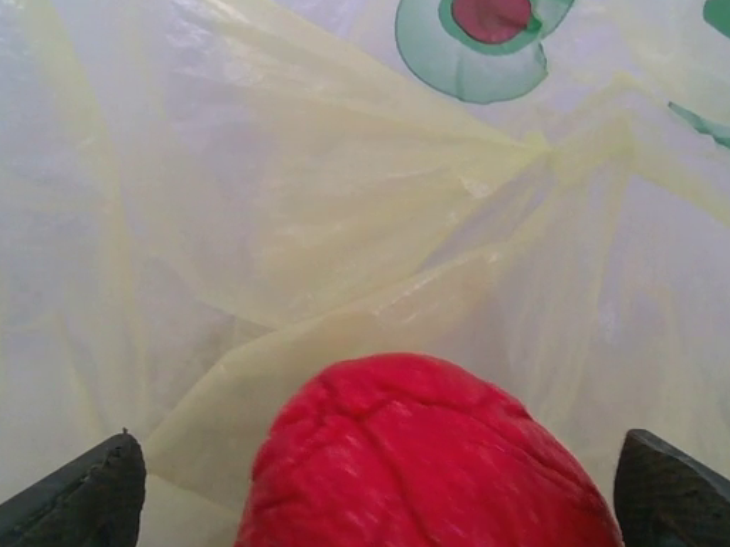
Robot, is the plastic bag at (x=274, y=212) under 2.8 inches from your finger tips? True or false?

False.

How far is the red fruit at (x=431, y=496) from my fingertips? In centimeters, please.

1.6

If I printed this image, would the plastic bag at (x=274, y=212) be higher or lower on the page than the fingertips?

Higher.

